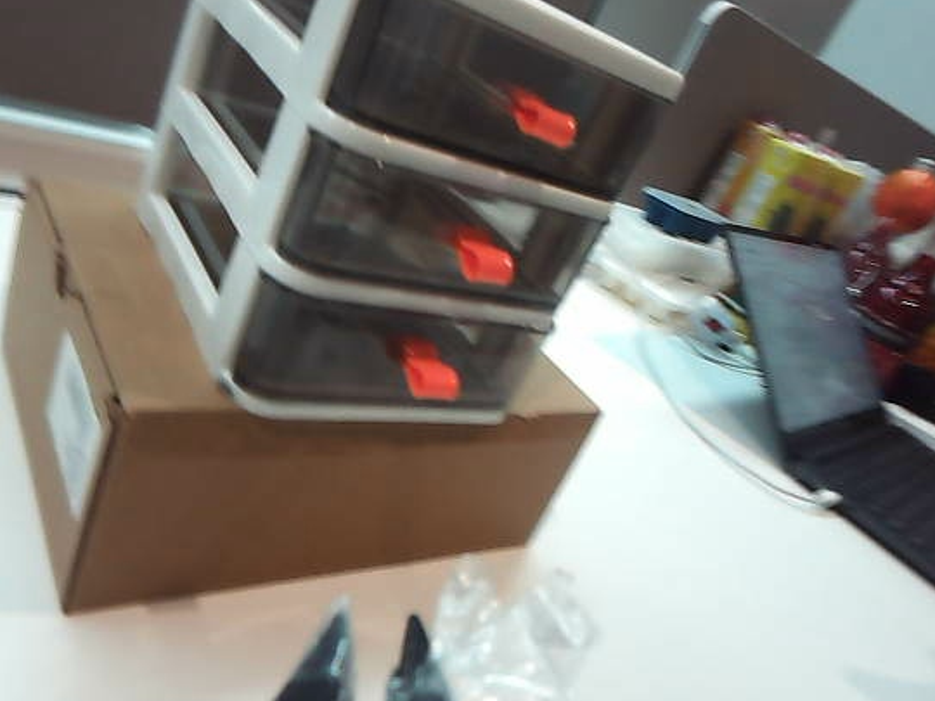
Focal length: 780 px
Which vertical edge of the frame is not the closest one to the brown cardboard box at (x=174, y=492), right or left?
right
To drag the brown cardboard box at (x=174, y=492) toward the centre of the photo, which way should it be pulled, right or left?
right
